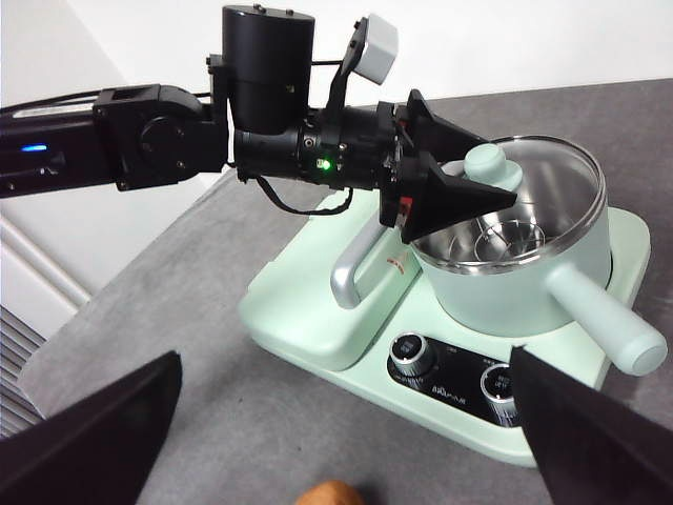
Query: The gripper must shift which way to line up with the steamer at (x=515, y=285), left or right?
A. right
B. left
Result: A.
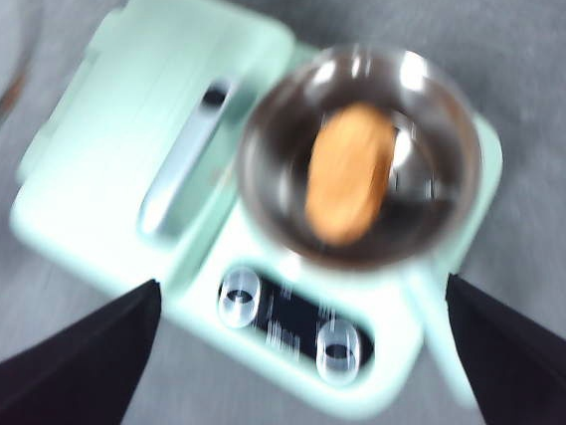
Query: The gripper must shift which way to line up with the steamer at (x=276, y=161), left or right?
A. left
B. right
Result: A.
